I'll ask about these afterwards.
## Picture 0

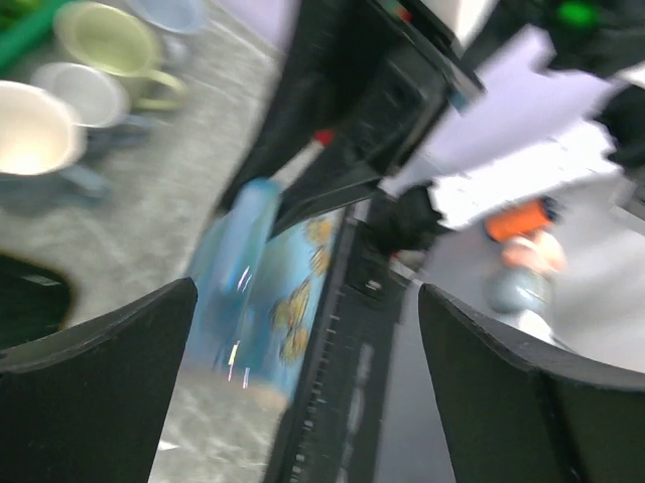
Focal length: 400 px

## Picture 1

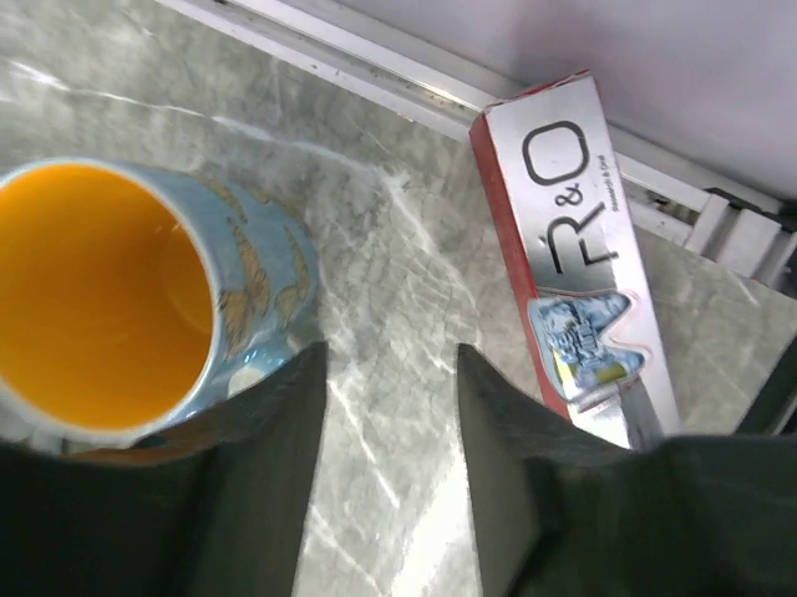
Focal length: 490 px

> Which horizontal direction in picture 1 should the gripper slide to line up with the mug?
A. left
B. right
A.
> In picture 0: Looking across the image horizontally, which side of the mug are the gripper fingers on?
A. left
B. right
B.
